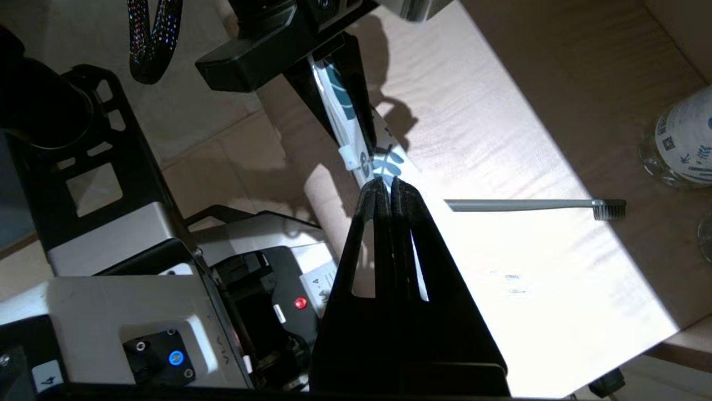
Of point (x=17, y=264) and point (x=441, y=23), which sits deeper in the scene?
Answer:
point (x=17, y=264)
Out of point (x=518, y=368) and point (x=294, y=41), which is closer in?
Answer:
point (x=294, y=41)
What is the Euclidean distance between point (x=518, y=368) and point (x=480, y=161)?
Answer:
around 16.8 cm
Checking: how far is point (x=398, y=70) from my camera right now?
Answer:
around 33.4 cm
what is distance of point (x=495, y=242) to the camera
Answer:
around 29.6 cm
Measure point (x=17, y=264) to point (x=294, y=41), straight line.
Answer:
around 155.3 cm
how about point (x=480, y=161), is it farther than 65 cm from the camera
Answer yes or no.
Answer:
no
What is the true 3D distance from point (x=495, y=242) to point (x=441, y=23)?
Answer:
around 21.3 cm
